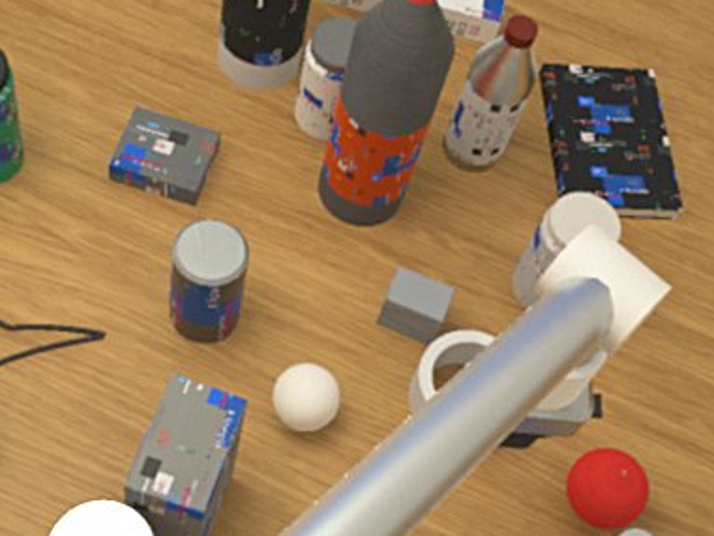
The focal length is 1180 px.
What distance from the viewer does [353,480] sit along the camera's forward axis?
1.819 ft

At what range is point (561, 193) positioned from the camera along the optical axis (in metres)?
1.235

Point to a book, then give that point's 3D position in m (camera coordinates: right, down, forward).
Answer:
[609,137], at (0.270, -0.139, 1.272)

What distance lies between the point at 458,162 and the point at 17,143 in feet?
1.456

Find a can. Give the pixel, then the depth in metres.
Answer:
(207, 280), 0.992 metres

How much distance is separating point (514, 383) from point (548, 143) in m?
0.702

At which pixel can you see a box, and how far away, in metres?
(163,156), 1.156 metres

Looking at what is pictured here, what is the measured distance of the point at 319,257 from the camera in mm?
1162

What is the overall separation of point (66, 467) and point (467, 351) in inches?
14.89

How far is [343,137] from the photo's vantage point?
3.564ft

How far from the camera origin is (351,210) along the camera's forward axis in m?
1.165

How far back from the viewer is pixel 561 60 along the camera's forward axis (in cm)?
133.8

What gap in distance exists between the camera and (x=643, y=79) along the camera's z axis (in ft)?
4.333

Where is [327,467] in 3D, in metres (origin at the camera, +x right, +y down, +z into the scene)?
(-0.027, 0.179, 1.056)

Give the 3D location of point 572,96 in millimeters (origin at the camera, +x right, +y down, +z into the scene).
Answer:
(234, -186, 1292)

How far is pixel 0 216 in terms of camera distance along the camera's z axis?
112.7cm
